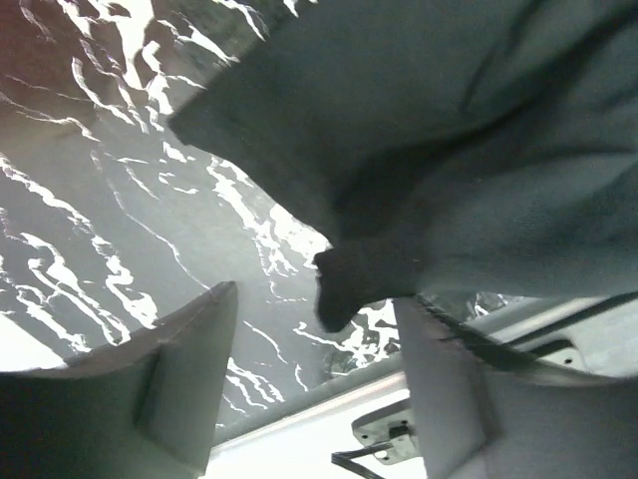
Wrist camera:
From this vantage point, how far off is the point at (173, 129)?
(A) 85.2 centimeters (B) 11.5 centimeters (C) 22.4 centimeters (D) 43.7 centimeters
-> (C)
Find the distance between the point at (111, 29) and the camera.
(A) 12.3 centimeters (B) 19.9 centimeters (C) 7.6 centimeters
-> (B)
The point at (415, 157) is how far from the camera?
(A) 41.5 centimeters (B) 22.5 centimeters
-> (B)
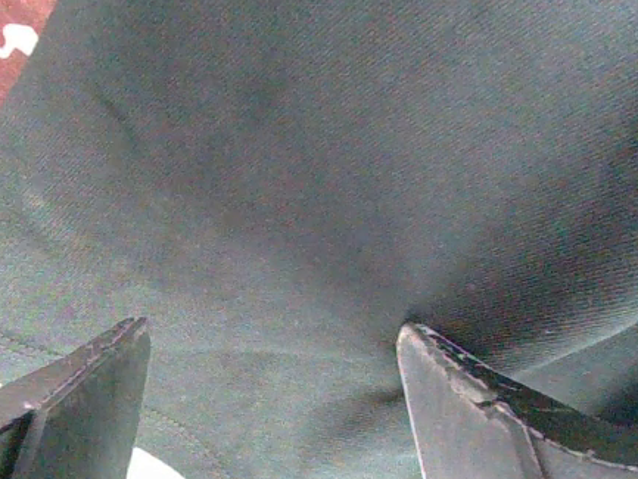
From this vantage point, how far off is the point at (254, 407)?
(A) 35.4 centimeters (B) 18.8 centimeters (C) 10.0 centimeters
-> (B)
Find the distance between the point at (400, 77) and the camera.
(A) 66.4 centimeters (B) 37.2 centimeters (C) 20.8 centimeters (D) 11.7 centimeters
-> (D)
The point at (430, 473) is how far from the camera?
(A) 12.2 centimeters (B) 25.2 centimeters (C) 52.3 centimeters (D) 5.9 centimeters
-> (A)
